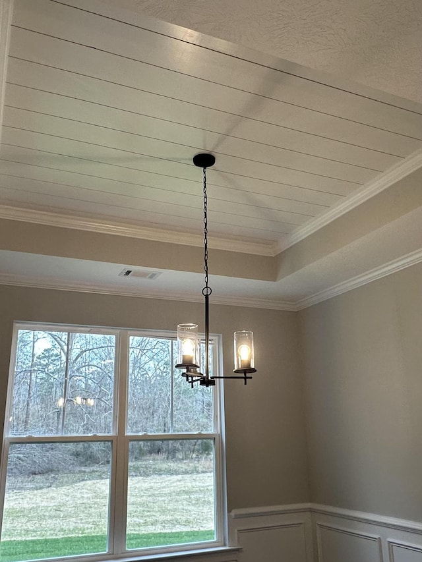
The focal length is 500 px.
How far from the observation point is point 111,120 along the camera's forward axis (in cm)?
230

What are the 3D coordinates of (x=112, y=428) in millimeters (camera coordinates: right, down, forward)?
(-725, 1086, 3676)

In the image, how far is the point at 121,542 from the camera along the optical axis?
346 cm

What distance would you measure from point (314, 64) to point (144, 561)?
10.7 feet

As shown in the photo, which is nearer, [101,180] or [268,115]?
[268,115]

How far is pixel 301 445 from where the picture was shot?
4160 millimetres

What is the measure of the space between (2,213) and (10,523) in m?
2.00

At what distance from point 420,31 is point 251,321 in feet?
10.0

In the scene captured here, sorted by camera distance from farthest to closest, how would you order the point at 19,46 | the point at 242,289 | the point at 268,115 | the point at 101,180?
the point at 242,289
the point at 101,180
the point at 268,115
the point at 19,46

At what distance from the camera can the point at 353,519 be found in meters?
3.56

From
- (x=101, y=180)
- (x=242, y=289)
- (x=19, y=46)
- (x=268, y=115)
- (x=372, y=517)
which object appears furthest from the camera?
(x=242, y=289)

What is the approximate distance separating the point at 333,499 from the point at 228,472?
2.68ft

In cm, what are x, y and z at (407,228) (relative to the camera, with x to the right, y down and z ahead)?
(112, -30, 285)

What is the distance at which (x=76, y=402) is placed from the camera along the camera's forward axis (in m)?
3.63

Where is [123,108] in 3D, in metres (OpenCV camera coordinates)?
(-0.39, -0.77, 2.22)

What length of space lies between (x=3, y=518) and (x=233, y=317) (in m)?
2.20

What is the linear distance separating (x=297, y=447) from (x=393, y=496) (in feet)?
3.26

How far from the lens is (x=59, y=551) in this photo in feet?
10.9

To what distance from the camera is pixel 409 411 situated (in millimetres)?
3225

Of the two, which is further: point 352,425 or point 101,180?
point 352,425

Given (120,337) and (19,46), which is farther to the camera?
(120,337)

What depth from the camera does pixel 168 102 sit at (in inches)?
86.3

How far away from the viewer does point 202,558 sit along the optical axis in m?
3.56
